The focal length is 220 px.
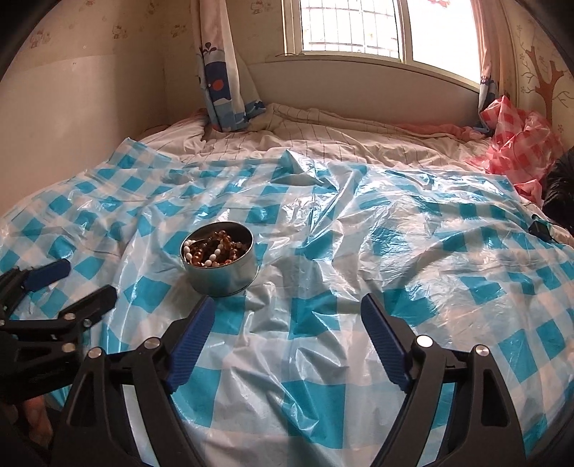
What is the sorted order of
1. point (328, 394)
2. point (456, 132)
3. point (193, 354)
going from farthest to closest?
point (456, 132) → point (328, 394) → point (193, 354)

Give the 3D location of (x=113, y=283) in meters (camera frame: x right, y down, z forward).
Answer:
(-0.224, 0.055, 0.215)

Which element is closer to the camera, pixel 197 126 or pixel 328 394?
pixel 328 394

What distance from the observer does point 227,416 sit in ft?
0.392

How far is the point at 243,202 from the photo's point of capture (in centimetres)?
43.3

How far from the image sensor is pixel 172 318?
0.705 ft

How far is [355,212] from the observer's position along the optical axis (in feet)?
1.164

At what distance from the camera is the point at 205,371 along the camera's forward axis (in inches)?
6.18

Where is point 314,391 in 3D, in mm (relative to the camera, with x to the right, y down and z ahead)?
(20, 116, 140)

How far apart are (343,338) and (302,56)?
1.199 m

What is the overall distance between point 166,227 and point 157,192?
23.3 centimetres

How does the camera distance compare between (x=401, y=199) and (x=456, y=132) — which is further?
(x=456, y=132)

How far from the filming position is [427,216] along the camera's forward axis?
32.8cm

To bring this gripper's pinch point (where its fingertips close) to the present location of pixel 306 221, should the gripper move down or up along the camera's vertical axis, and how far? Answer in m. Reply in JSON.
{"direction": "up", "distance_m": 0.070}

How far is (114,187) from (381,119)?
1177 mm

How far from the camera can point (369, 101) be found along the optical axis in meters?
0.900

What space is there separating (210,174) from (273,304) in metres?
0.484

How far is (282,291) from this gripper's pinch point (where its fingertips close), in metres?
0.120

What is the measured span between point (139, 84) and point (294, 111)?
881 mm

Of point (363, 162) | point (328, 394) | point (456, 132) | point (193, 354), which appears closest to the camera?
point (193, 354)

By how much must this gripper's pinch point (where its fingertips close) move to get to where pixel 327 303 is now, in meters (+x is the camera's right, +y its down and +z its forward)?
(0.039, 0.028, 0.090)

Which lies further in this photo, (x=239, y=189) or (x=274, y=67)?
(x=274, y=67)

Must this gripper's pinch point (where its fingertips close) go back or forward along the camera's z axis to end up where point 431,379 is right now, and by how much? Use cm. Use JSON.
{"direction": "back", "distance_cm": 7.9}

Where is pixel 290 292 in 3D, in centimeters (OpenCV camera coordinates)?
(0.2, 5.8, 24.6)

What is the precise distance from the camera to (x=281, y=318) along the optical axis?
22.4 centimetres

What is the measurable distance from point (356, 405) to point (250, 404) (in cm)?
8.0

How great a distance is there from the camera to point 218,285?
0.802 feet
